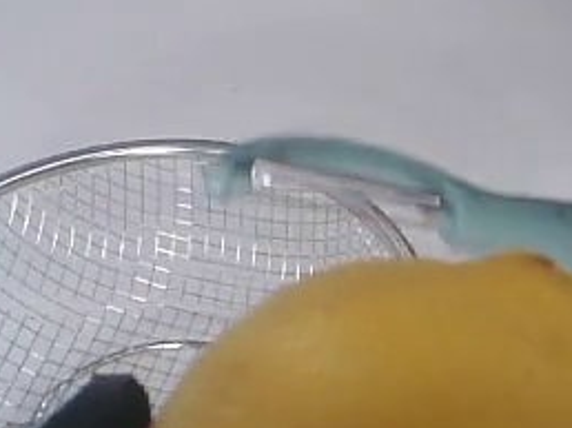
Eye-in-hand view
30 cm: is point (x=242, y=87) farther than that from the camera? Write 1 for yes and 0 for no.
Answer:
1
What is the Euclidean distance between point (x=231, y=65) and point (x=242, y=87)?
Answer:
I'd say 2.0 cm.
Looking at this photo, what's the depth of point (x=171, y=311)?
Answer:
That's 37.8 cm.
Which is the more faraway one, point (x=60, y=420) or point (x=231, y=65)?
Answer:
Point (x=231, y=65), I'd say.
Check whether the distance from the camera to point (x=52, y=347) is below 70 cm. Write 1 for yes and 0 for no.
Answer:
1
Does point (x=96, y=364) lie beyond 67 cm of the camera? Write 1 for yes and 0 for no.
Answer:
0
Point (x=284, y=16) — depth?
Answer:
Close to 56.3 cm.
